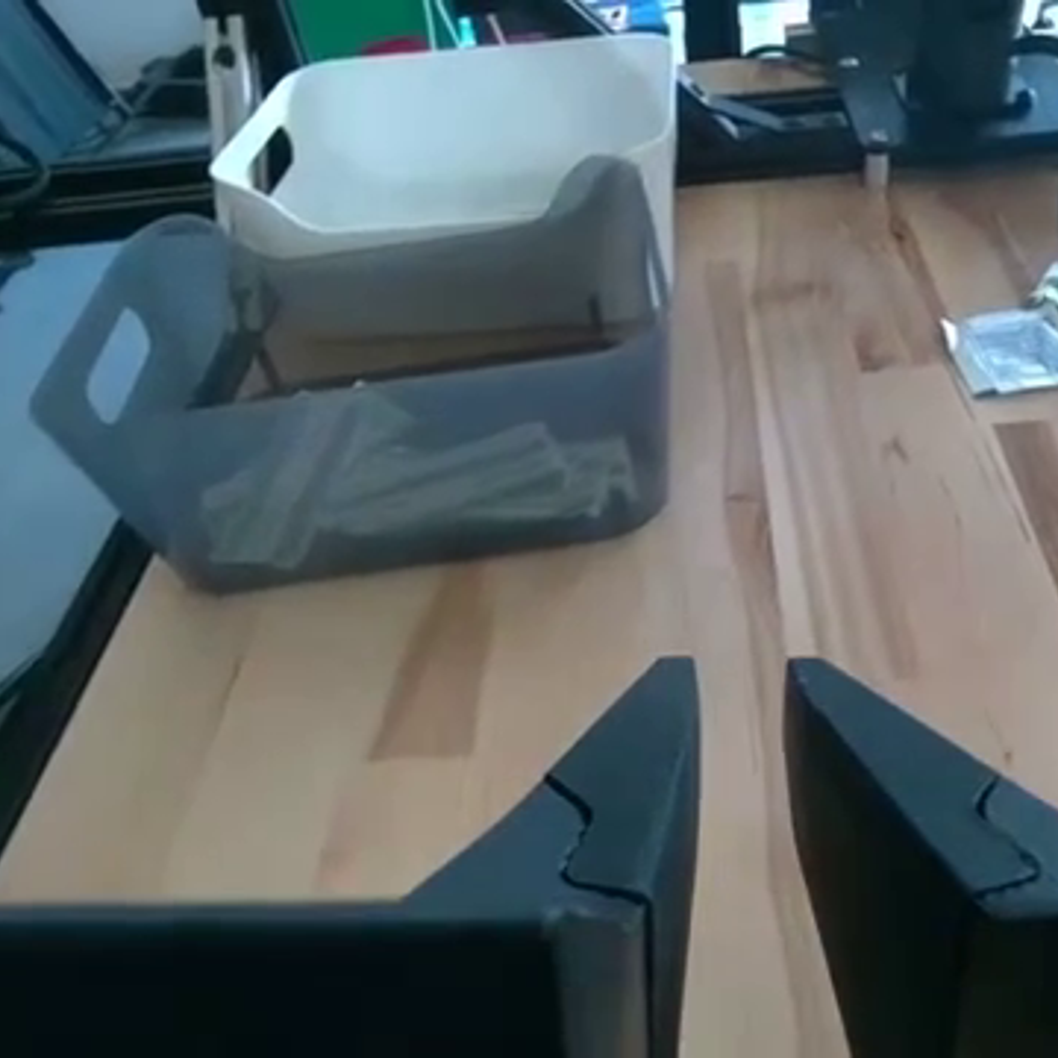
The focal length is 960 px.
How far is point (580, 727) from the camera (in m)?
0.280
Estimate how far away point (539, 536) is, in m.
0.324
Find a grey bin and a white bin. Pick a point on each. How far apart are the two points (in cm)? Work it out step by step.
Grey bin: at (392, 409), depth ≈ 28.4 cm
White bin: at (445, 136), depth ≈ 49.2 cm
Difference in the image plane ≈ 17.2 cm
Depth difference = 49.2 - 28.4 = 20.8 cm
Distance = √(difference in the image plane² + depth difference²) = √(17.2² + 20.8²) = 27.0 cm
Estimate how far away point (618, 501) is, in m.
0.317
